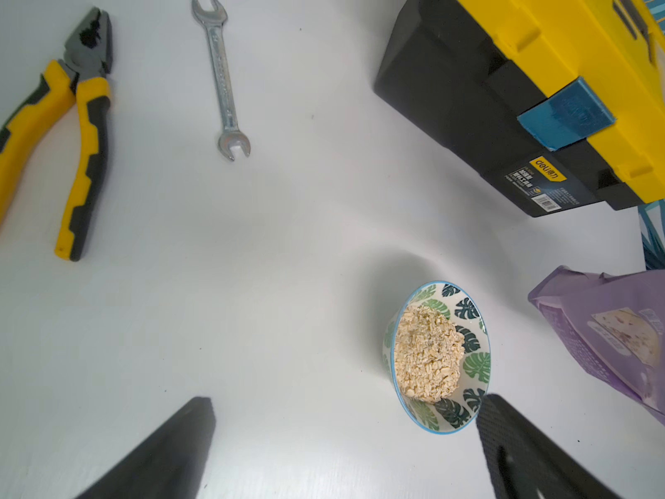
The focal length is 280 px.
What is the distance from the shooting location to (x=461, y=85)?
28.3 centimetres

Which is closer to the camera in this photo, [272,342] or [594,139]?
[272,342]

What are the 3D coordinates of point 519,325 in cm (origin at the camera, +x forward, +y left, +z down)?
(38.3, -26.5, 10.0)

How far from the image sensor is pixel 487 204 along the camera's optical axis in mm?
399

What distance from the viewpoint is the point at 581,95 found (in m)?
0.245

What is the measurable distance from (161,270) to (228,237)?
5.3 centimetres

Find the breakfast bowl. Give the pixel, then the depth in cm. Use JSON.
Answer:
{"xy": [474, 368], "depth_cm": 26.8}

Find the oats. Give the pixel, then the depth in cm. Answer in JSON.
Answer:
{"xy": [427, 354], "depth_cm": 25.8}

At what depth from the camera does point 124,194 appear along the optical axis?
0.701ft

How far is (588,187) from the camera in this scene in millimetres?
338

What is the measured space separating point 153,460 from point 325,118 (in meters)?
0.298

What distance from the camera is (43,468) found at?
17.3cm

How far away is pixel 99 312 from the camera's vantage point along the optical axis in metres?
0.196

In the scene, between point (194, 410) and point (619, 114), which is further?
point (619, 114)

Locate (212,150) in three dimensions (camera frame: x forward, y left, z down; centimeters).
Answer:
(24.7, 10.3, -8.0)

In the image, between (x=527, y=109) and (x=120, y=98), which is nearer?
(x=120, y=98)

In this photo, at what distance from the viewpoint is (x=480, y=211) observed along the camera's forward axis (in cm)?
38.9

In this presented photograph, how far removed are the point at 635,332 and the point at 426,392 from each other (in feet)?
0.580

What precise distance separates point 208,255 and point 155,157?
0.272ft
